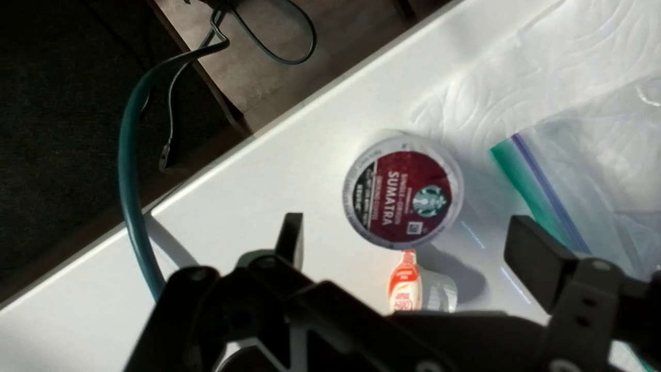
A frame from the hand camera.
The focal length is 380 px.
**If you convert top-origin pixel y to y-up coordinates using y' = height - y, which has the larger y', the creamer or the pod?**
the pod

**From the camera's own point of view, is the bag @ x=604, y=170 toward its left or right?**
right

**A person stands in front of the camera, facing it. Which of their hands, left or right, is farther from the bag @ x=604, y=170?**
right

